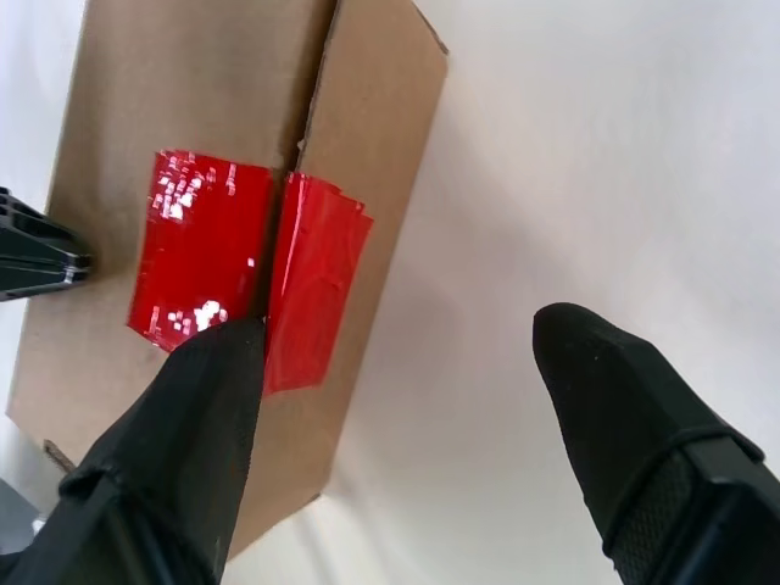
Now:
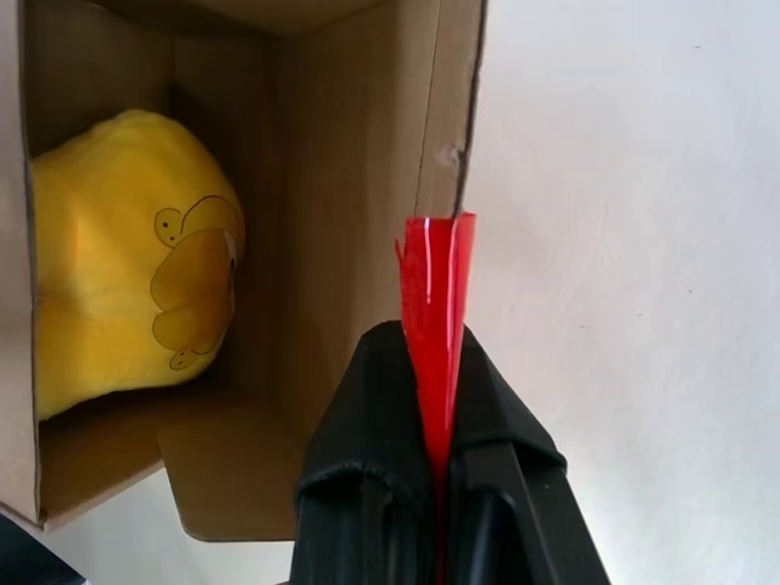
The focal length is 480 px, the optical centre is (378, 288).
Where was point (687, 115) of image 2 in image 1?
out of view
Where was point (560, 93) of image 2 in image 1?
out of view
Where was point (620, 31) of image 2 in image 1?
out of view
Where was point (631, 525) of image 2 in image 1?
out of view
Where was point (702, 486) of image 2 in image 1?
out of view
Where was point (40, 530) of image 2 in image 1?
out of view
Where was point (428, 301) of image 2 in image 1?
moved
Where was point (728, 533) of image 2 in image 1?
out of view
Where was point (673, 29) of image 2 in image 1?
out of view
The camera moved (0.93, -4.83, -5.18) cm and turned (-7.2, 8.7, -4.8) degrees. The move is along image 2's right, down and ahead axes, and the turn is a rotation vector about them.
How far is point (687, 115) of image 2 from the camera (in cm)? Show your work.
In image 1: out of view, so can't triangulate
Depth ≈ 16.0 cm
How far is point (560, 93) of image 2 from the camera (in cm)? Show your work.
In image 1: out of view, so can't triangulate
Depth ≈ 17.5 cm
